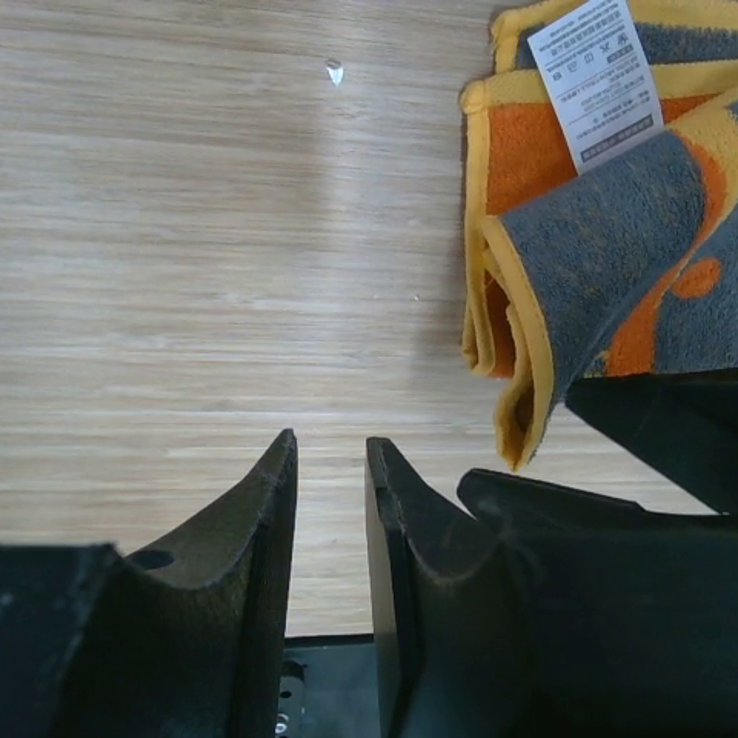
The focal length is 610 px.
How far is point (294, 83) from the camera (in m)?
0.191
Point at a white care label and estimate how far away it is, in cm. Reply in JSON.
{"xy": [601, 77], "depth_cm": 19.3}
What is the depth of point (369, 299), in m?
0.229
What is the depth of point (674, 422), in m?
0.202
